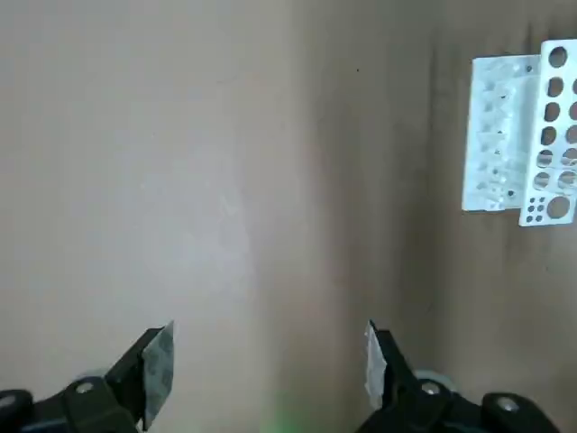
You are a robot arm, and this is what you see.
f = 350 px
I'm wondering how far the rack @ column 523, row 135 is from the spot at column 70, row 365. Measure in mm.
It comes to 793 millimetres.
The spot at column 480, row 251 to the spot at column 51, row 153, how far in mm?
Somewhere around 670 millimetres.
From the camera's point of view, is the rack @ column 523, row 135 more than 200 millimetres away? (yes/no)
yes
